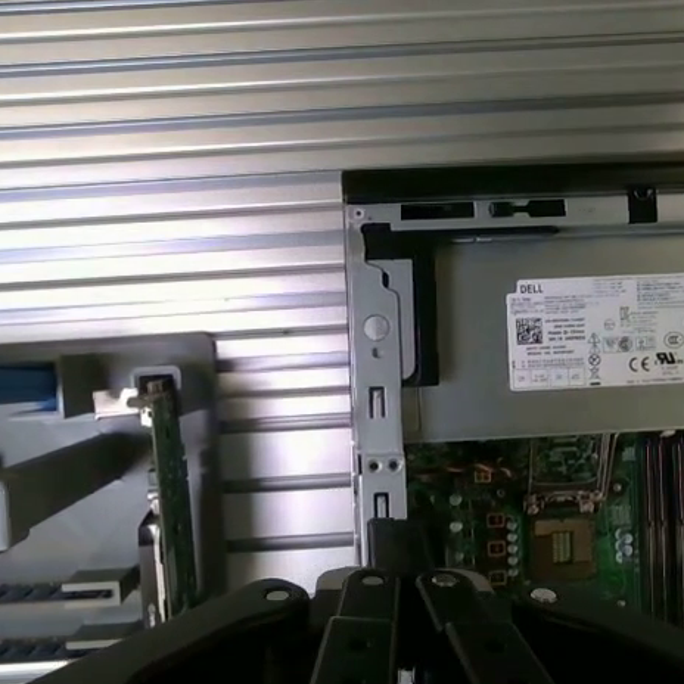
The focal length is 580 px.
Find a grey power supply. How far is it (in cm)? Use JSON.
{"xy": [575, 353], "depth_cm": 22.3}
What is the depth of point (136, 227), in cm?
37.5
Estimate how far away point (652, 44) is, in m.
0.371
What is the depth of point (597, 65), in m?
0.371
